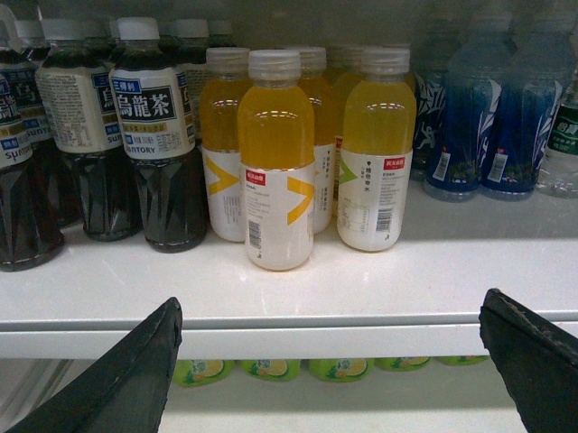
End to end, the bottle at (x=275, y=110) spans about 18 cm.
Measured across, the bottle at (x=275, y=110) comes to 6 cm.
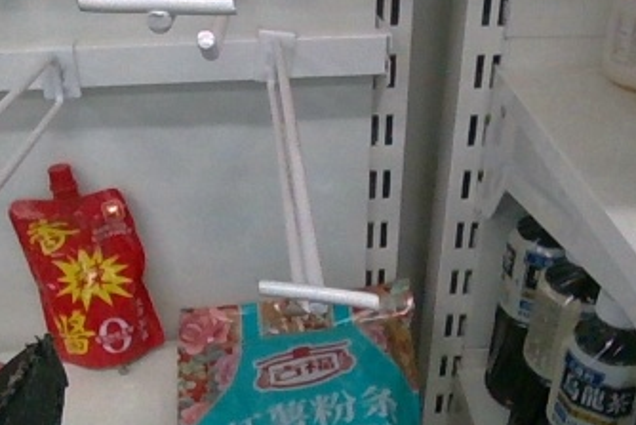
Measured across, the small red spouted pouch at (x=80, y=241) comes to 9 cm.
